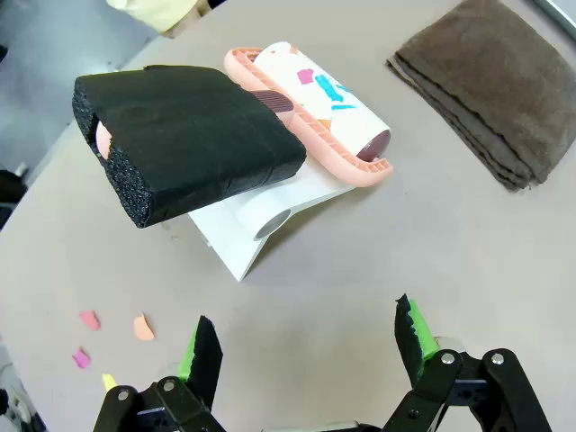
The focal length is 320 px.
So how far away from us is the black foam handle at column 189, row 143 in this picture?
Depth: 11.6 centimeters.
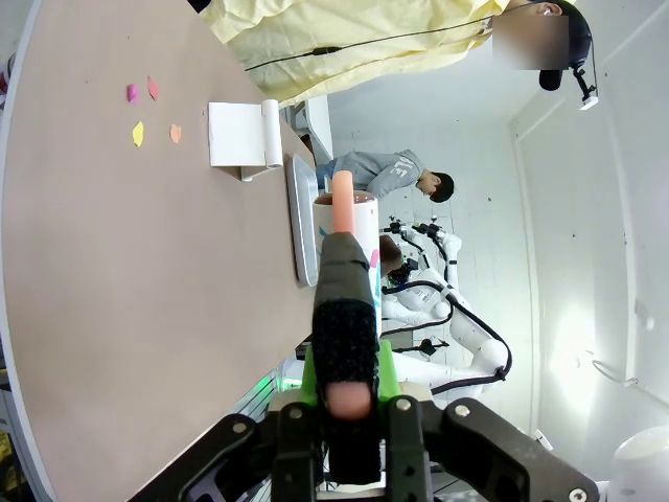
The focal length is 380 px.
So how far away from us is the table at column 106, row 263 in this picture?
Depth: 29.0 centimeters.
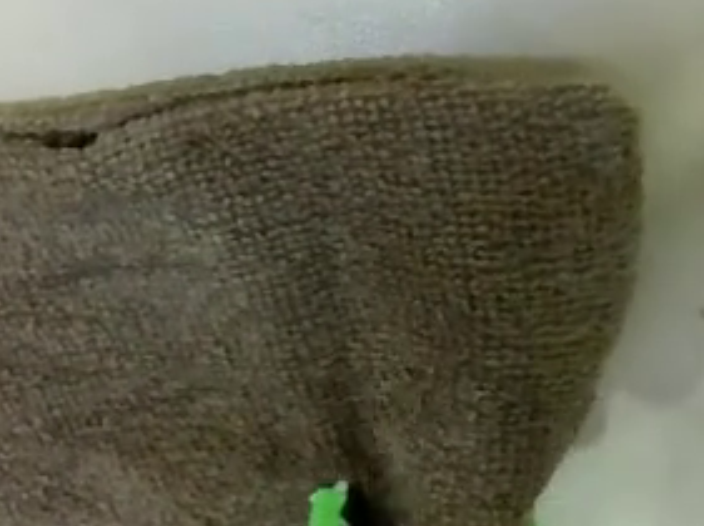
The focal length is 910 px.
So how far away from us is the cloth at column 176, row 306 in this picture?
Depth: 13.5 centimeters.
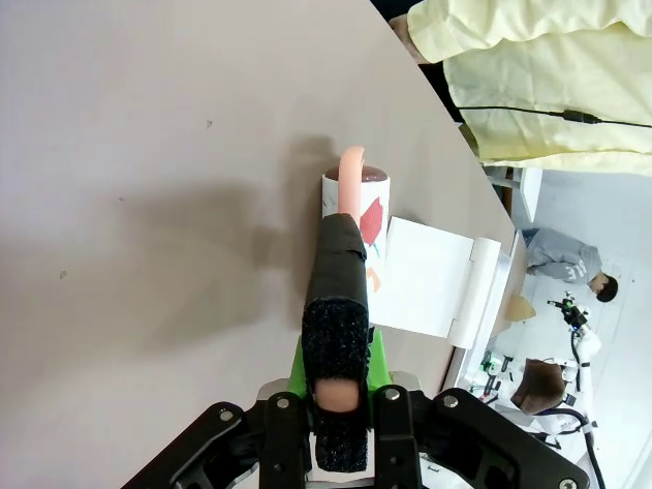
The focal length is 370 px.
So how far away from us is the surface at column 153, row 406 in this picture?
Depth: 17.3 centimeters.
